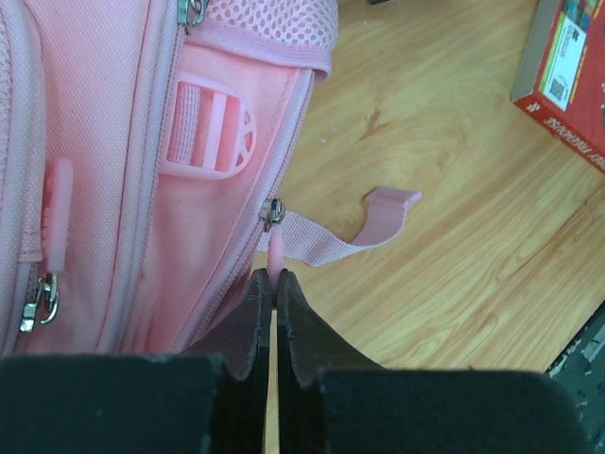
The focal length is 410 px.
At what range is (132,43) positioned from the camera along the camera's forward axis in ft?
0.39

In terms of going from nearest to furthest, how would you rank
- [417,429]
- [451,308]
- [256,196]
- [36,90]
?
[417,429]
[36,90]
[256,196]
[451,308]

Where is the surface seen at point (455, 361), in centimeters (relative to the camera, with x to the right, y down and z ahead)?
(9.2, 8.2, 25.3)

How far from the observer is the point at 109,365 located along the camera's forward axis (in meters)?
0.03

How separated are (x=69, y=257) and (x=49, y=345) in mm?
28

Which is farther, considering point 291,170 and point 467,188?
point 467,188

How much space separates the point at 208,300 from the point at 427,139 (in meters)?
0.18

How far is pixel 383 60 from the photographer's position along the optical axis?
253mm

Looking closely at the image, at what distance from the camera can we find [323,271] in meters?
0.22

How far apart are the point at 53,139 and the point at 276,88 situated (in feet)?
0.26

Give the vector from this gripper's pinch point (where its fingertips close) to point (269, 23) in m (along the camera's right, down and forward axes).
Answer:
(-0.001, -0.094, 0.001)

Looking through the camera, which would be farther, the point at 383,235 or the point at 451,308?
the point at 451,308

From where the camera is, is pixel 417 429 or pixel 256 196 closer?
pixel 417 429

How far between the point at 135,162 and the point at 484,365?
0.792 ft

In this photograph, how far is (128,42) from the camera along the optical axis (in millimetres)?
120

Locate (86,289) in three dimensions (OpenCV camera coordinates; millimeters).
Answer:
(-68, 20, 123)

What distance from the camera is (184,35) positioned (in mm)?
132

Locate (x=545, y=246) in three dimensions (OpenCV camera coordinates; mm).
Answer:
(171, 14, 296)

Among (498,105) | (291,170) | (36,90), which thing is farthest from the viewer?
(498,105)

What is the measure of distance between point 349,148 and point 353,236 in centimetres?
5.0

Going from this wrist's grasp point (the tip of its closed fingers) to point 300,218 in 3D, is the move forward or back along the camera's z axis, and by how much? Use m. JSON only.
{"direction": "forward", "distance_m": 0.048}

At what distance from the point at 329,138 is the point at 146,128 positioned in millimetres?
126

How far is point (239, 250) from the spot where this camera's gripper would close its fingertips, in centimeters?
1.6

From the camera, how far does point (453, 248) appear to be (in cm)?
26.1

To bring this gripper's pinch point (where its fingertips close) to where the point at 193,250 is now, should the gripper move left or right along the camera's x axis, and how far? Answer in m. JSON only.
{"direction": "left", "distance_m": 0.029}

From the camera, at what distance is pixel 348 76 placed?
241 mm

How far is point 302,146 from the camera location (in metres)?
0.22
